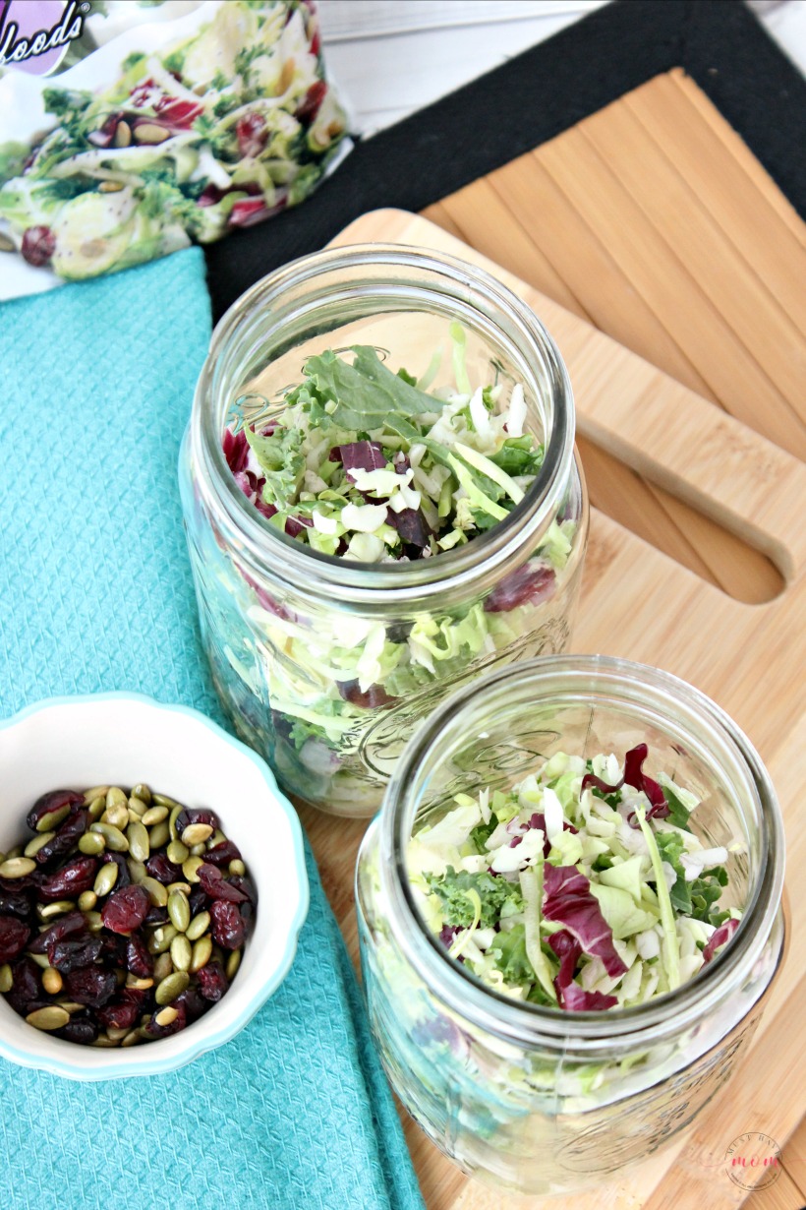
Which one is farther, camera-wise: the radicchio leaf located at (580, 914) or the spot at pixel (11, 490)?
spot at pixel (11, 490)

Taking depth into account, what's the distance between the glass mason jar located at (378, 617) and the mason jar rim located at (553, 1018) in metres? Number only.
0.098

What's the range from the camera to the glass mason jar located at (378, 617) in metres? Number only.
0.422

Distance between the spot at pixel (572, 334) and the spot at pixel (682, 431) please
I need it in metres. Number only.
0.043

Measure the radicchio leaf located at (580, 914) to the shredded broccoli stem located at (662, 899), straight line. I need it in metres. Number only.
0.020

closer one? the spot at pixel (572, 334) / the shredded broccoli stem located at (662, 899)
shredded broccoli stem located at (662, 899)

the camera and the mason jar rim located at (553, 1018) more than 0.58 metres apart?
No

